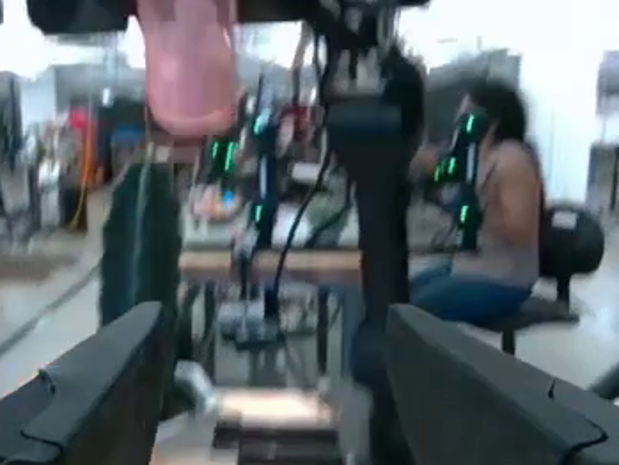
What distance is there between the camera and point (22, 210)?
5.096 m

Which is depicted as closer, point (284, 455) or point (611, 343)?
point (284, 455)

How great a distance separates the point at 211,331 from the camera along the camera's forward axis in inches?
112.73

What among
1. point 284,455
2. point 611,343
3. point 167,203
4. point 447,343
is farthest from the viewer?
point 611,343

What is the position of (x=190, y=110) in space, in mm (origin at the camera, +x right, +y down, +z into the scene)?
(-31, -31, 144)

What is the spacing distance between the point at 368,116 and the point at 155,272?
9.31 inches

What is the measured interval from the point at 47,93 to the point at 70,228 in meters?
1.265

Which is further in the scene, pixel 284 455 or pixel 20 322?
pixel 20 322

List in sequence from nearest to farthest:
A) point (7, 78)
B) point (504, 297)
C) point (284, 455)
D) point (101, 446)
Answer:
point (101, 446)
point (284, 455)
point (504, 297)
point (7, 78)

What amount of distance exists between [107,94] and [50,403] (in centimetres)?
543.5

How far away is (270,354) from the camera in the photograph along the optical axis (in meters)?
2.930

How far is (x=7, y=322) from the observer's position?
10.928ft

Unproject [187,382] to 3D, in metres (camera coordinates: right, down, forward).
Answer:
(-0.117, 0.143, 0.538)

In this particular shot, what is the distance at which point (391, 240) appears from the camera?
0.602 m

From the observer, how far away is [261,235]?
1.795m

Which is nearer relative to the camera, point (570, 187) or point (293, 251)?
point (293, 251)

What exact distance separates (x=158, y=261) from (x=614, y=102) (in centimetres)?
556.7

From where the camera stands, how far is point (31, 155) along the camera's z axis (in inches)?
196.98

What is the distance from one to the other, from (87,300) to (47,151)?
1.976 m

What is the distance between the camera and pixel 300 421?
2.381ft

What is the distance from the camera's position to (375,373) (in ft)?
2.115

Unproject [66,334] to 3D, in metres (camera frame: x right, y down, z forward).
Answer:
(-1.411, 0.593, 3.181)

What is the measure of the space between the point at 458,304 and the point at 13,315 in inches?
109.63
